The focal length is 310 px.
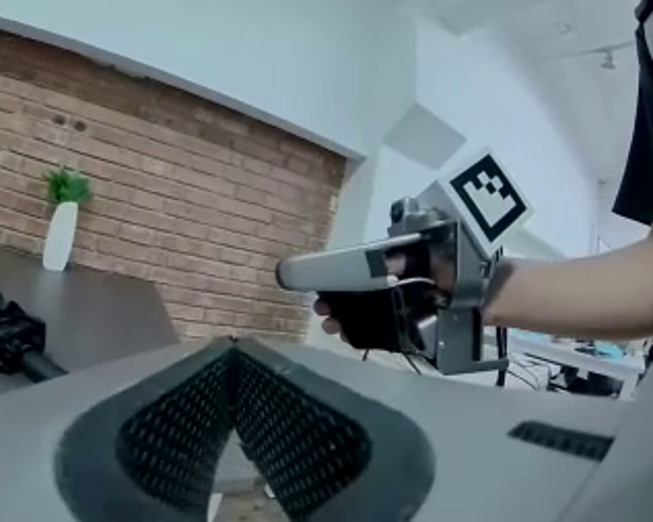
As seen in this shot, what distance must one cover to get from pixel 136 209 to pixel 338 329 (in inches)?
35.27

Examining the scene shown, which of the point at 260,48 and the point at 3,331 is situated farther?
the point at 260,48

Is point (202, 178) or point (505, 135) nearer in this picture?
point (202, 178)

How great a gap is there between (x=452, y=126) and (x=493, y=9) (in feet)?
1.971

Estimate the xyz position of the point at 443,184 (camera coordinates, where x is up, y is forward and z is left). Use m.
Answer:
(0.054, 0.234, -0.090)

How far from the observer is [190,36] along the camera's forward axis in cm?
75.1

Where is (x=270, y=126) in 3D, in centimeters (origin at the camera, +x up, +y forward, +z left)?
(52.9, 113.7, 20.5)

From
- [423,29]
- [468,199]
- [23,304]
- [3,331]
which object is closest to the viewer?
[468,199]

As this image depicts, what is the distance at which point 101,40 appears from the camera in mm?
588

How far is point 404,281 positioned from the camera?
0.250 m

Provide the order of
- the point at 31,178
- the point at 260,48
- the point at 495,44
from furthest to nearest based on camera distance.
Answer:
the point at 495,44
the point at 260,48
the point at 31,178

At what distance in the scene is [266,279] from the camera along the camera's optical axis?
1242 millimetres

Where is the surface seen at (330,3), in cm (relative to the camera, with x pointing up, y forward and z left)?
(108.0, 106.1, -8.3)

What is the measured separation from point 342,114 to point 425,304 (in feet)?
3.610

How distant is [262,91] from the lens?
94.6 centimetres

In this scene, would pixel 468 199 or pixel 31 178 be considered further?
pixel 31 178

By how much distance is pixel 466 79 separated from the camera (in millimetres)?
1328

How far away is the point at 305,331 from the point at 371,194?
0.650 m

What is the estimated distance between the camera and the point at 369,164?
128.2cm

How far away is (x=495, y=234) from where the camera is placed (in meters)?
0.233

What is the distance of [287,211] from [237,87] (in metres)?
0.532

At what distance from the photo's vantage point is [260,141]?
3.678 ft

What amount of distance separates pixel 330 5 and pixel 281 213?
3.064ft
